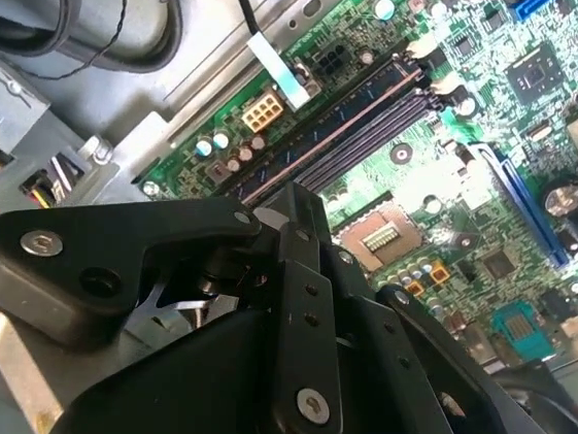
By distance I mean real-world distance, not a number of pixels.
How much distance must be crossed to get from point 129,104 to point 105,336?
7.01 inches

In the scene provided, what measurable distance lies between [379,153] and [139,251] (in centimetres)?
16.4

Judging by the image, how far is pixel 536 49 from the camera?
19.1cm

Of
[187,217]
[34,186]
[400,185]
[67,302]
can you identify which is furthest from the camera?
[400,185]

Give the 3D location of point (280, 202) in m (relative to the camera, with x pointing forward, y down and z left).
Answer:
(0.149, -0.005, 0.003)

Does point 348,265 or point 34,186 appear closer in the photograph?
point 348,265

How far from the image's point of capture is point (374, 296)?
0.113 meters

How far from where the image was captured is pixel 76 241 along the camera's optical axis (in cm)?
7.4

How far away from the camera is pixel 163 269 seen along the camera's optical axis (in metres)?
0.095

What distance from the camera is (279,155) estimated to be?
0.200 metres

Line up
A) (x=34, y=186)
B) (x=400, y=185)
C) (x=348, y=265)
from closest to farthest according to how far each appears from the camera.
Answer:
(x=348, y=265) → (x=34, y=186) → (x=400, y=185)

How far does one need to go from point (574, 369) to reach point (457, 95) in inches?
7.33

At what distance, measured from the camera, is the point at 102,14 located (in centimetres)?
19.4

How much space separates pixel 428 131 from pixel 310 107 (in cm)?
6.3

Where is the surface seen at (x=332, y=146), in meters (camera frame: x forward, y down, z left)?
(0.213, -0.037, -0.023)

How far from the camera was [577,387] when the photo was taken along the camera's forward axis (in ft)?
0.781

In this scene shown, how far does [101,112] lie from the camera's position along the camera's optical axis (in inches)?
8.60

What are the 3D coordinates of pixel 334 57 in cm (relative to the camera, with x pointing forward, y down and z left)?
(18.3, -7.2, -2.0)

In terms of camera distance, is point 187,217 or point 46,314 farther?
point 187,217

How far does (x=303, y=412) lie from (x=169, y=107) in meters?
0.193

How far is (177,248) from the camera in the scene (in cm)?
9.3

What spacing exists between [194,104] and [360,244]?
12.5cm
